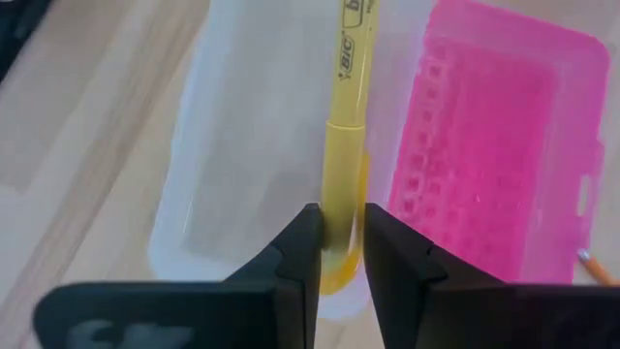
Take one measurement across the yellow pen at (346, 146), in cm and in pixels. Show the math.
True size ≈ 1.2 cm
Edge pixels: (325, 145), (364, 148)
Apparent size = √((364 - 325)² + (148 - 145)²) = 39 px
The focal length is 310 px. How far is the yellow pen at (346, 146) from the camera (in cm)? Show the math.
Depth = focal length × true size / apparent size = 310 × 1.2 / 39 = 9.5 cm
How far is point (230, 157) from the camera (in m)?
0.210
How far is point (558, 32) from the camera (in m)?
0.235
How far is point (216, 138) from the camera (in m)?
0.209
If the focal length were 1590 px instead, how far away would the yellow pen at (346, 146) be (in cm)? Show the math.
Depth = focal length × true size / apparent size = 1590 × 1.2 / 39 = 48.9 cm
